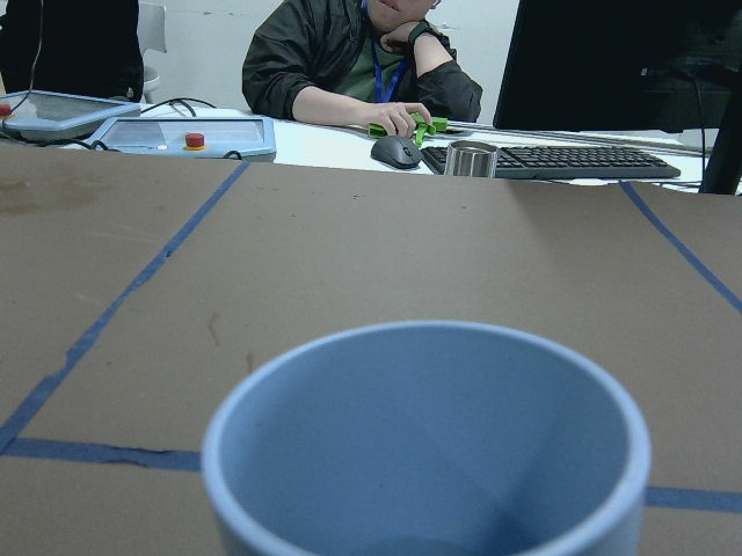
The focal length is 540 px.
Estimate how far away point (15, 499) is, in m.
0.204
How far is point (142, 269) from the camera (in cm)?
36.6
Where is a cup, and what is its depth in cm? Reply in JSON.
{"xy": [415, 437], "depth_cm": 14.9}
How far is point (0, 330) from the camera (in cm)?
29.5
